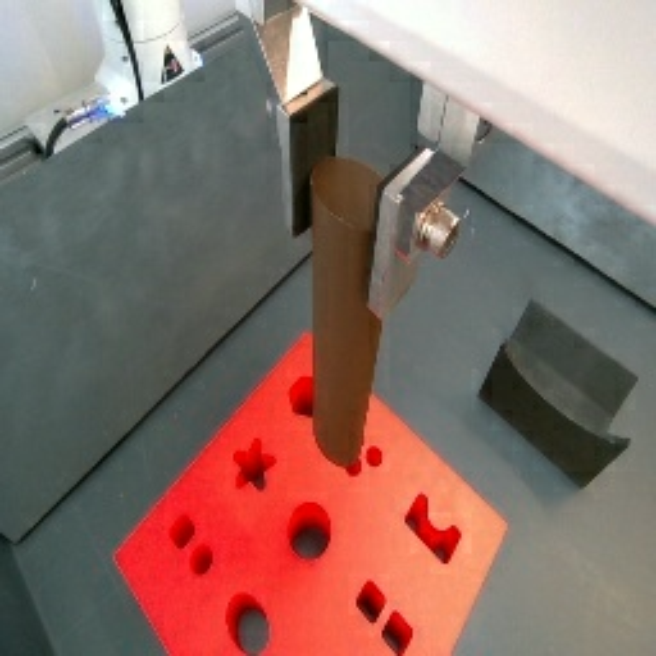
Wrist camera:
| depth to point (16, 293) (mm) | 359 |
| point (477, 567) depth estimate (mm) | 316 |
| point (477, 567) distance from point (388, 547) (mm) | 71 |
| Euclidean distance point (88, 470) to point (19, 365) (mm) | 99 |
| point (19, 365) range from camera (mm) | 361 |
